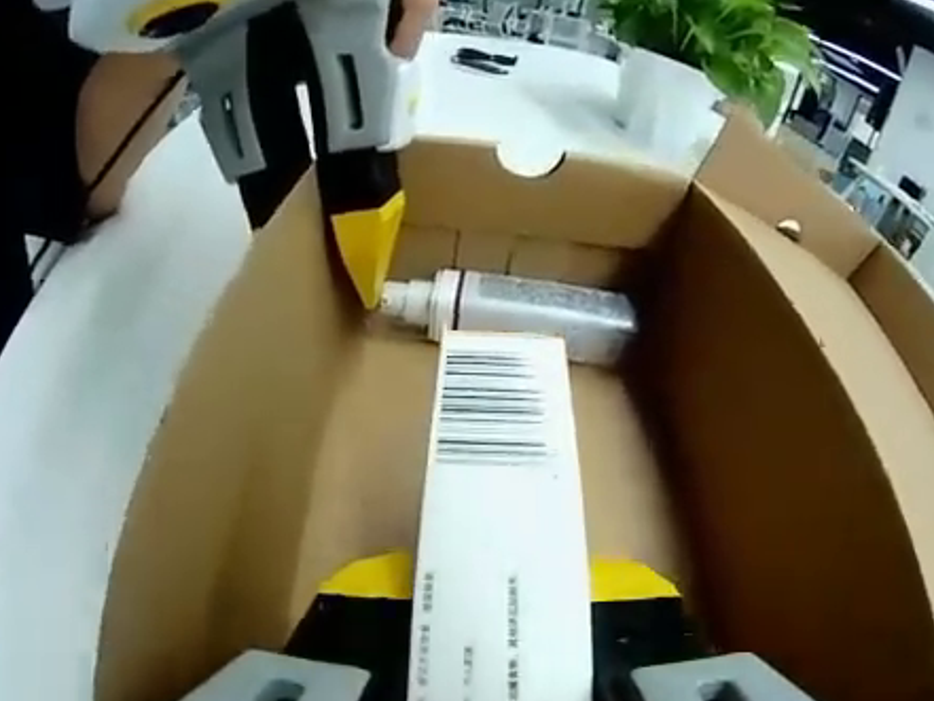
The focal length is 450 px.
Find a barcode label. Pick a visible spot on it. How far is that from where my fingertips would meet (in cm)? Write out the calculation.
Where the fingertips would meet: at (514, 541), depth ≈ 12.8 cm
Barcode label: at (492, 401), depth ≈ 8.9 cm
Ahead = object depth - fingertip depth = 8.9 - 12.8 = -3.9 cm
Right of the fingertips ≈ -0.8 cm
Down from the fingertips ≈ -4.7 cm
Straight-line distance = √(ahead² + right² + down²) = √((-3.9)² + (-0.8)² + (-4.7)²) = 6.2 cm
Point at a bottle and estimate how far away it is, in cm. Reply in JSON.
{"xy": [462, 299], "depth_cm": 18.9}
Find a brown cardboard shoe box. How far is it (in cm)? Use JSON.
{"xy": [797, 447], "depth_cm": 10.8}
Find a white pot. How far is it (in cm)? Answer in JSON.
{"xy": [666, 98], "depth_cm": 48.8}
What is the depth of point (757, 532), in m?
0.118
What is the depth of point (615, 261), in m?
0.203
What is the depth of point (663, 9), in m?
0.390
